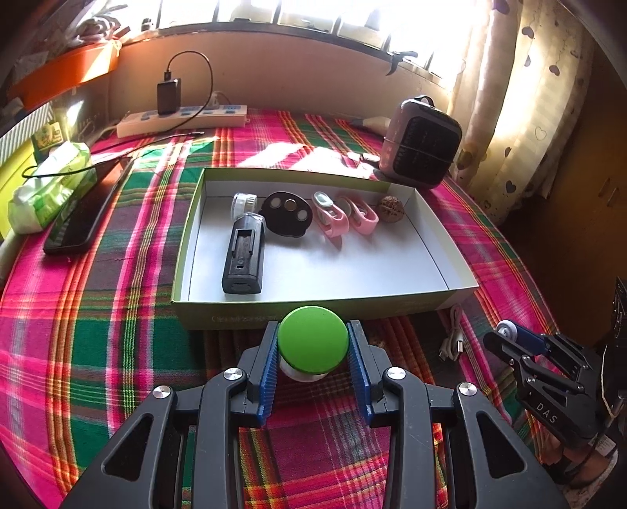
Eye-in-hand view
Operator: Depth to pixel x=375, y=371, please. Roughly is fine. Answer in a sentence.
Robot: That's 3 inches.
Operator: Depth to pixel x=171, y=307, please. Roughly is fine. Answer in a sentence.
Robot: That's 6 inches.
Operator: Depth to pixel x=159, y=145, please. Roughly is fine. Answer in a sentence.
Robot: That's 11 inches.
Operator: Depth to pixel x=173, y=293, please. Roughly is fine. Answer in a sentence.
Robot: That's 5 inches.
